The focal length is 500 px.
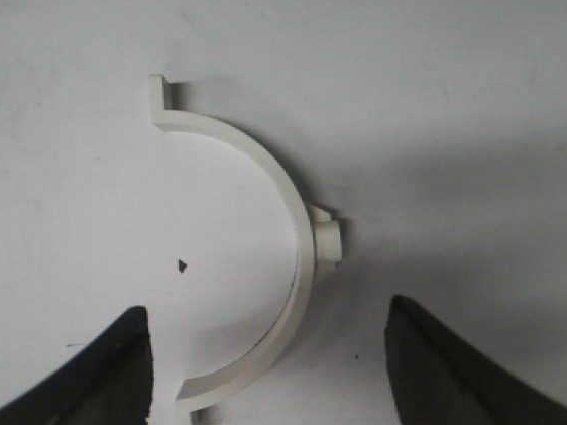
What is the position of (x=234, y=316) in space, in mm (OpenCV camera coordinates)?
(-22, 47, 223)

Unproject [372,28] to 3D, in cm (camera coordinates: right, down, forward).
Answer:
(4.1, -8.4, 22.8)

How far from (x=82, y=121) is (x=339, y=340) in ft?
0.50

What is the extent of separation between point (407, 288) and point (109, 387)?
0.542 ft

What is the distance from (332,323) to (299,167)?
72mm

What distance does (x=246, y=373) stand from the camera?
0.20 metres

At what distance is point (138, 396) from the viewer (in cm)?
10.1

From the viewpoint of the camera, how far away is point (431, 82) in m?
0.23

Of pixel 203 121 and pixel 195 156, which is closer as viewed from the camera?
pixel 203 121

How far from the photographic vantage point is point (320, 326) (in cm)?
22.5

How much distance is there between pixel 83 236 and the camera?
0.724 ft

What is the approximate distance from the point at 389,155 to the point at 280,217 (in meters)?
0.06

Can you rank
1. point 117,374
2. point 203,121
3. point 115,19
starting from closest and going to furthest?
point 117,374 < point 203,121 < point 115,19

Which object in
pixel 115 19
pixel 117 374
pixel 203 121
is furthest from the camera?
pixel 115 19

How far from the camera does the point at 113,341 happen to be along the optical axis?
94 mm

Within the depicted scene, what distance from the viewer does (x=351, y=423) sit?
0.23m

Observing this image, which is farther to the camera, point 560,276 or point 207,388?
point 560,276

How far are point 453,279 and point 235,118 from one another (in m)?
0.12

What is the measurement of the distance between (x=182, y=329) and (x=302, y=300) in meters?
0.06

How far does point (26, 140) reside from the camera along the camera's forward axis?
0.22m

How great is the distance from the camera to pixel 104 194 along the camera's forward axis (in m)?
0.22

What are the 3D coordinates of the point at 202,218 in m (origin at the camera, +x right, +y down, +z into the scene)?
(-0.037, 0.003, 0.223)

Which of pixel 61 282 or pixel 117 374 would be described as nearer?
pixel 117 374
